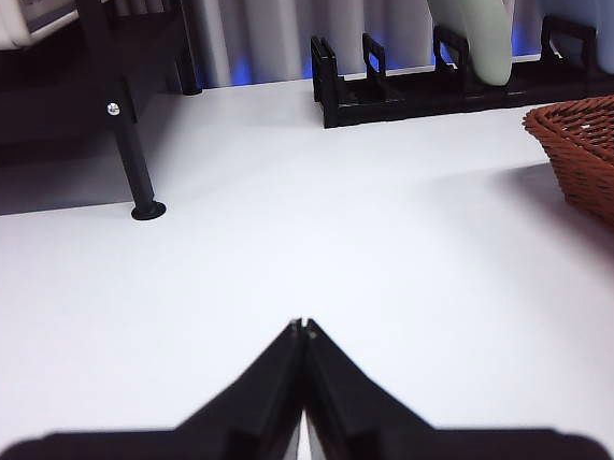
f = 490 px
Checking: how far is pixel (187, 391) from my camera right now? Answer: ~25.2 centimetres
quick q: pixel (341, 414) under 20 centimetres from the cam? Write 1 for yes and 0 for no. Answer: 1
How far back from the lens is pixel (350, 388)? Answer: ~9.1 centimetres
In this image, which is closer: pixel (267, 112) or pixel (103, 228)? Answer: Pixel (103, 228)
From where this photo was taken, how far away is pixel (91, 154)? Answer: ~54.4 centimetres
